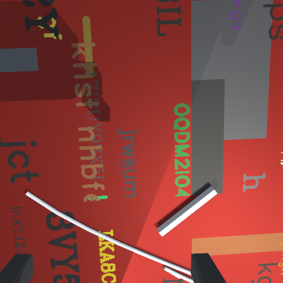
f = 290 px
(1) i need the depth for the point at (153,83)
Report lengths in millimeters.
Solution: 234 millimeters
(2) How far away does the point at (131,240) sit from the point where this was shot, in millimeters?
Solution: 259 millimeters
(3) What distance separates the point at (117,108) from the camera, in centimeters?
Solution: 23.5 centimeters
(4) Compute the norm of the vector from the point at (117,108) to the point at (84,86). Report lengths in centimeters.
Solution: 3.1 centimeters
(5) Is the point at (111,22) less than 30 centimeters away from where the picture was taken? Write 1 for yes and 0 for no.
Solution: 1
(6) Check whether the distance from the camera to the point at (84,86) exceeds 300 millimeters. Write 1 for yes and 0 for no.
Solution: 0
